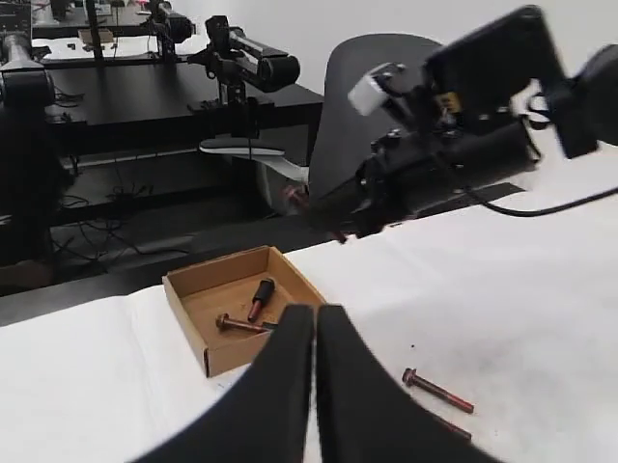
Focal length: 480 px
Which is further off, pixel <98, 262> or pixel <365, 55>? Looking at pixel <98, 262> and pixel <365, 55>, the one further back is pixel <98, 262>.
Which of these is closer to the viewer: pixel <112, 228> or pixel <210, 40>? In the depth comparison of pixel <112, 228> and pixel <210, 40>, the closer one is pixel <210, 40>.
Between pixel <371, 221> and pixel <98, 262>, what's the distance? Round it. A straight line from pixel <371, 221> to pixel <98, 262> would be 1.8 meters long.
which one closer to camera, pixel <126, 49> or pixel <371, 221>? Of pixel <126, 49> and pixel <371, 221>, the shallower in depth is pixel <371, 221>.
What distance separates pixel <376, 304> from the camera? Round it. Pixel <376, 304> has a depth from the camera of 0.6 meters.
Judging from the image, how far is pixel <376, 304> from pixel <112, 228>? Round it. From pixel <376, 304> to pixel <112, 228> it is 1.9 meters.
